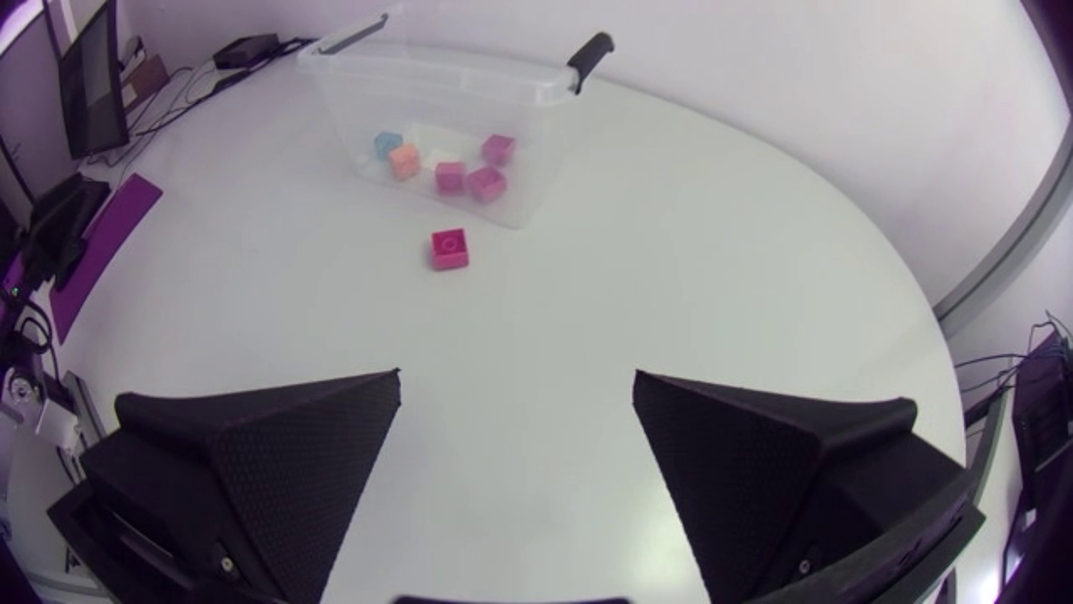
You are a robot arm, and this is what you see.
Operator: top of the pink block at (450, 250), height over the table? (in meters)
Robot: 0.018 metres
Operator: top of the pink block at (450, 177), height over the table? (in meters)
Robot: 0.063 metres
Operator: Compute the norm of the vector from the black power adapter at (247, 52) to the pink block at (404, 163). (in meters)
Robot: 0.820 metres
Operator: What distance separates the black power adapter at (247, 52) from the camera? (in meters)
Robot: 0.669 metres
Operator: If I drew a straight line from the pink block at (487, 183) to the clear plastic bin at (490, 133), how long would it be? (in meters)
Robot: 0.066 metres
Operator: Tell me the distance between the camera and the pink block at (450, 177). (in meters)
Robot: 0.367 metres
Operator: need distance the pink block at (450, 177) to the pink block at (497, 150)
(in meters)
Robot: 0.078 metres
